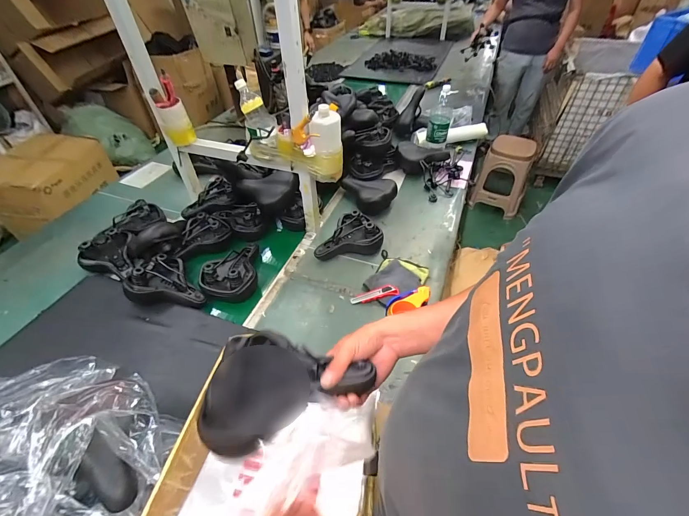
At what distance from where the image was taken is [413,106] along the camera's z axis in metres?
1.639

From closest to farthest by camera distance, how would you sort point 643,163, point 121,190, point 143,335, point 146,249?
point 643,163
point 143,335
point 146,249
point 121,190

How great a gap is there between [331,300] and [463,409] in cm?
74.7

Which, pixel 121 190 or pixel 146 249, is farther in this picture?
pixel 121 190

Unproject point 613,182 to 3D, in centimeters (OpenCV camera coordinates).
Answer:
(19.0, -5.4, 22.9)

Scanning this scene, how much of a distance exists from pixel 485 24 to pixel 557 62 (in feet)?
1.728

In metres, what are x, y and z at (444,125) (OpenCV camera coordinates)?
(0.438, -0.583, 1.428)

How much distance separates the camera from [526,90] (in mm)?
2275

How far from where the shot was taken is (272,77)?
159.5 cm

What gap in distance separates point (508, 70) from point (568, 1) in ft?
1.417

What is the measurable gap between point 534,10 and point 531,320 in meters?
2.521

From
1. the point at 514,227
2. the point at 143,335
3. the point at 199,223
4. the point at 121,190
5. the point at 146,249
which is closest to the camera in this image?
the point at 143,335

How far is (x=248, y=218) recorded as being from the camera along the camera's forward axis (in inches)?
46.57

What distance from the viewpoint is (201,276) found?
99.1 centimetres

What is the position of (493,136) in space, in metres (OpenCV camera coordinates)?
(1.171, -0.958, 2.553)

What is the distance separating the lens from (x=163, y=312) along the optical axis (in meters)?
0.979

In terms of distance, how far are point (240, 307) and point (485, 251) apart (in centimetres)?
135.4

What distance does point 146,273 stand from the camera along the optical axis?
3.212 ft

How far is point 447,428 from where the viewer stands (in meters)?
0.274

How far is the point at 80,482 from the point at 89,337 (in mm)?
486

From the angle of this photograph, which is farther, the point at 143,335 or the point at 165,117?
the point at 165,117

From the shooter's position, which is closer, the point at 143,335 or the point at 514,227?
the point at 143,335

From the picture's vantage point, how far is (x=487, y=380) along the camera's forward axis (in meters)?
0.247
